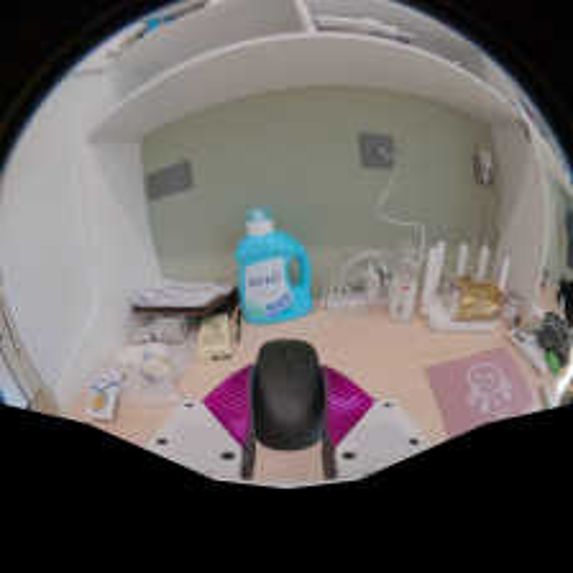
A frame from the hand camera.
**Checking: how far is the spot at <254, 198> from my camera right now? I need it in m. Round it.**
0.56

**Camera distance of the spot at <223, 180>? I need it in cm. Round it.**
55

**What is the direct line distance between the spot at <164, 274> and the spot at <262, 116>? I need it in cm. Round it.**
59

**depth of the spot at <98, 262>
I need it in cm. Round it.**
42

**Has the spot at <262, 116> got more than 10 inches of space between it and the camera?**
yes

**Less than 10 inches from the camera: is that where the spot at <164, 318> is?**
no

